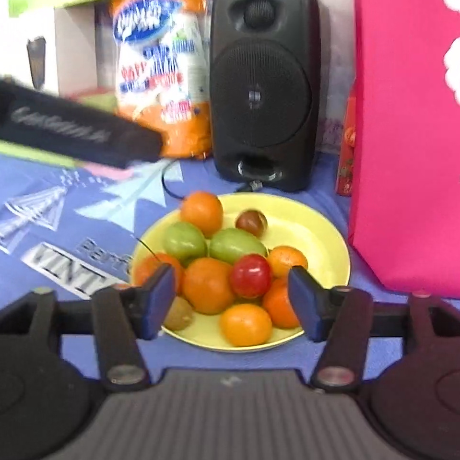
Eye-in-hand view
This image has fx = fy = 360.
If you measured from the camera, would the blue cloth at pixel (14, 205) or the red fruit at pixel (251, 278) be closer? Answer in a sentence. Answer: From the camera's viewpoint, the closer of the blue cloth at pixel (14, 205) and the red fruit at pixel (251, 278) is the red fruit.
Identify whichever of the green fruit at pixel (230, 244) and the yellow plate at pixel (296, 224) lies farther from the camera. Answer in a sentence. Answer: Of the two, the green fruit at pixel (230, 244) and the yellow plate at pixel (296, 224), the farther is the yellow plate.
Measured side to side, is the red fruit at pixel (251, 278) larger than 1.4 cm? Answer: Yes.
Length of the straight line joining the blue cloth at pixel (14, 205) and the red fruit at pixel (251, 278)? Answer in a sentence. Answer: The straight-line distance between the blue cloth at pixel (14, 205) and the red fruit at pixel (251, 278) is 33 cm.
